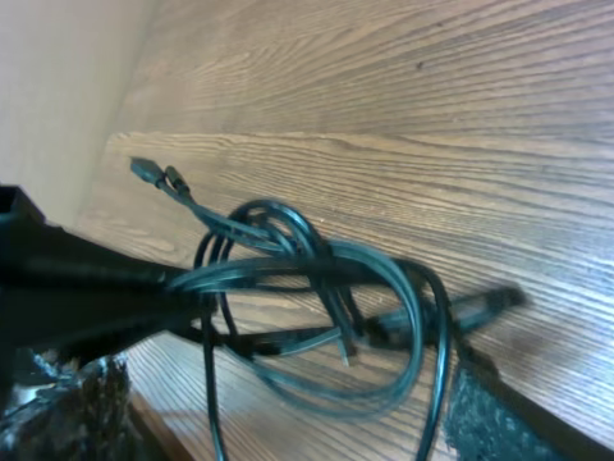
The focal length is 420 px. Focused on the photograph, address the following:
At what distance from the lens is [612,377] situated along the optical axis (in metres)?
0.21

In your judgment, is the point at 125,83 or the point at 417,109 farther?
the point at 125,83

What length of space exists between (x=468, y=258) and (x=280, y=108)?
0.29 meters

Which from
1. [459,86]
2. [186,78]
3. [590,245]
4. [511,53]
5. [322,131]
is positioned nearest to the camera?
[590,245]

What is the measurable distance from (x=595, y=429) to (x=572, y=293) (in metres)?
0.07

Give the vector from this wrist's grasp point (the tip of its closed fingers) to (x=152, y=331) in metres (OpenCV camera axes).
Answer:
(-0.058, 0.006, 0.069)

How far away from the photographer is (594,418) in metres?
0.21

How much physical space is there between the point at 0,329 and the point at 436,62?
0.34m

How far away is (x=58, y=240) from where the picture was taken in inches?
5.64

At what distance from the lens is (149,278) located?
15.1 cm

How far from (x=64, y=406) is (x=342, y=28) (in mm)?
453

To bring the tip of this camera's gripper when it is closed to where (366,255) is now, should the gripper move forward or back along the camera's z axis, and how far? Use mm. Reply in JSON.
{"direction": "forward", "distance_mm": 66}

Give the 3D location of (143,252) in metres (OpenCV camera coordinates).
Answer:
(-0.244, 0.033, 0.612)

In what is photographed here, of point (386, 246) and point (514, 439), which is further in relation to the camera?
point (386, 246)

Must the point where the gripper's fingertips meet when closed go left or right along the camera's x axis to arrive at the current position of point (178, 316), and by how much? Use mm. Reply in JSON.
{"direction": "left", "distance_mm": 45}

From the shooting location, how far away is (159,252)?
0.58m

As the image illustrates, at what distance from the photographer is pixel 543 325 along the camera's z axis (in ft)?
0.79

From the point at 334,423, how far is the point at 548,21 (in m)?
0.33

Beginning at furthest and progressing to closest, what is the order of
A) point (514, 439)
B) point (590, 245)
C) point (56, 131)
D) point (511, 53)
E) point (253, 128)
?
point (56, 131)
point (253, 128)
point (511, 53)
point (590, 245)
point (514, 439)

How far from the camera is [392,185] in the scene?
1.113ft

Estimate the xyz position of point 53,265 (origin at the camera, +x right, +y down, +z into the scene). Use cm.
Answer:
(-8.7, 1.2, 13.8)

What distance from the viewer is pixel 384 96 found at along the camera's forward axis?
37.2 centimetres

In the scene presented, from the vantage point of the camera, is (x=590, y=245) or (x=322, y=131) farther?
(x=322, y=131)

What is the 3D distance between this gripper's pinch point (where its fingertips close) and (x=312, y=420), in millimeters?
258

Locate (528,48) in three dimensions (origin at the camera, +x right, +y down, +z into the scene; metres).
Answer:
(0.155, -0.128, 0.293)

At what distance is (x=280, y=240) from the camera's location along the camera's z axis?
0.17m
